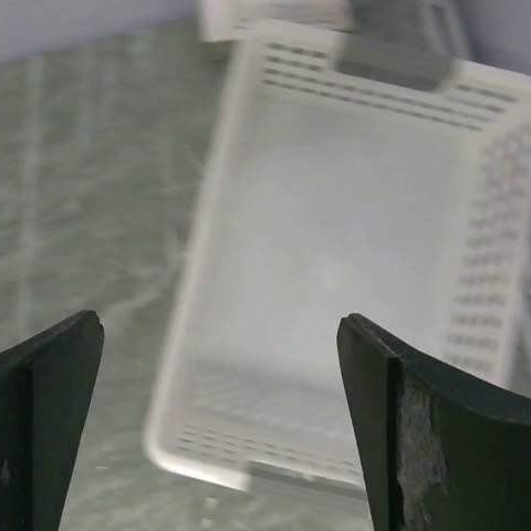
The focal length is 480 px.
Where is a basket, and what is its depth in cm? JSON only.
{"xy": [367, 209], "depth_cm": 38.7}
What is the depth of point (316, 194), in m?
0.388
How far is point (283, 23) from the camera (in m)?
0.323
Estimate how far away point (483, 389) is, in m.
0.083
